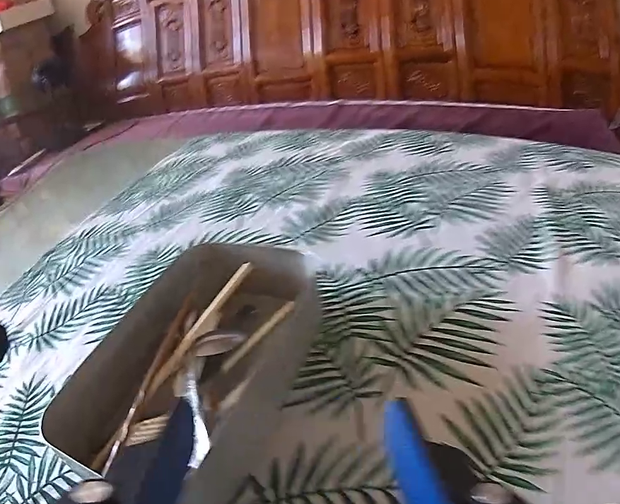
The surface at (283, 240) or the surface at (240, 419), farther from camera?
The surface at (283, 240)
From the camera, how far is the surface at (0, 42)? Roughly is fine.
Around 1.40 m
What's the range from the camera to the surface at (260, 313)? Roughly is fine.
Around 0.35 m
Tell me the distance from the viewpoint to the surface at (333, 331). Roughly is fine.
Around 0.33 m
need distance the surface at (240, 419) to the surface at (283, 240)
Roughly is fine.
Around 0.25 m
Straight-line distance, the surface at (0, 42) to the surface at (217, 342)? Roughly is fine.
Around 1.98 m
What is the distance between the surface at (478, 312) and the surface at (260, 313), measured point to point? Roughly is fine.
Around 0.17 m
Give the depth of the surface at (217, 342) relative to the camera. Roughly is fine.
Around 0.30 m
